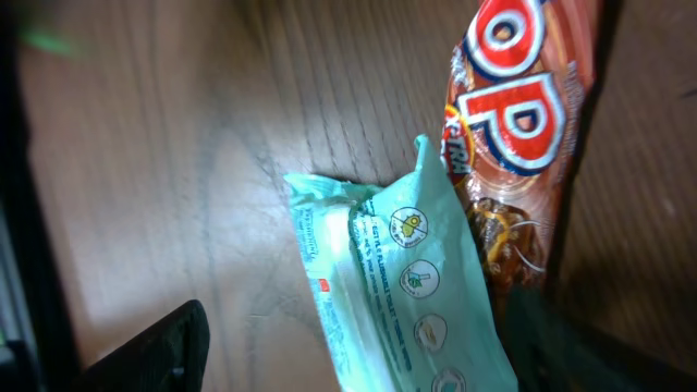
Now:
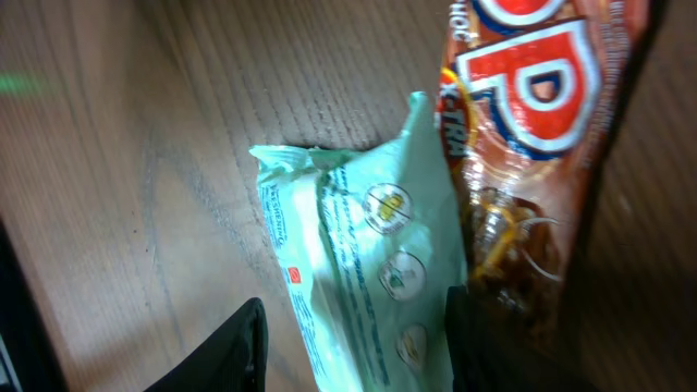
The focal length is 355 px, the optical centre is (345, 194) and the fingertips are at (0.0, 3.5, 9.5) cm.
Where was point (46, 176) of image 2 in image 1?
[94, 137]
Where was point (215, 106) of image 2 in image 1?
[293, 86]
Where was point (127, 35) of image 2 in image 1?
[212, 14]
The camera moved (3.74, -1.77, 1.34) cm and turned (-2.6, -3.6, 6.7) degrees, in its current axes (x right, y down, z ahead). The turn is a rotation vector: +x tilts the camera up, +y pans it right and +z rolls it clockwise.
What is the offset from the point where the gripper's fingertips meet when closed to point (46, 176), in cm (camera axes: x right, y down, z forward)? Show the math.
In image 1: (94, 137)
Lens distortion: small
Without the rotation = (94, 137) rotated by (2.6, 3.6, -6.7) degrees = (119, 151)
Parallax in x = 119 - 46 = 73 px
Pixels from centre = 119 - 345 = -226 px
Depth = (focal length * move right - pixels from centre * move ahead) / parallax = (355 * 3.74 - (-226) * 1.34) / 73 = (1327.7 - (-302.84)) / 73 = 1630.54 / 73 = 22.3 cm
Right of the camera: about -19.1 cm
Down from the camera: about -1.1 cm
Offset = (right, down, depth) - fingertips = (-19.1, -1.1, 22.3) - (0.0, 3.5, 9.5) = (-19.1, -4.6, 12.8) cm
Is that point where the fingertips would close? no
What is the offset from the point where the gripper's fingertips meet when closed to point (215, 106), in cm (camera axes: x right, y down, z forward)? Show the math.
In image 1: (293, 86)
Lens distortion: small
Without the rotation = (293, 86) rotated by (2.6, 3.6, -6.7) degrees = (302, 75)
Parallax in x = 302 - 215 = 87 px
Pixels from centre = 302 - 345 = -43 px
Depth = (focal length * move right - pixels from centre * move ahead) / parallax = (355 * 3.74 - (-43) * 1.34) / 87 = (1327.7 - (-57.62)) / 87 = 1385.32 / 87 = 15.9 cm
Right of the camera = (x - centre x) * depth / focal length = (215 - 345) * 15.9 / 355 = -5.8 cm
Down from the camera = (y - centre y) * depth / focal length = (106 - 194) * 15.9 / 355 = -3.9 cm
Offset = (right, down, depth) - fingertips = (-5.8, -3.9, 15.9) - (0.0, 3.5, 9.5) = (-5.8, -7.4, 6.4) cm
Is that point where the fingertips would close? no
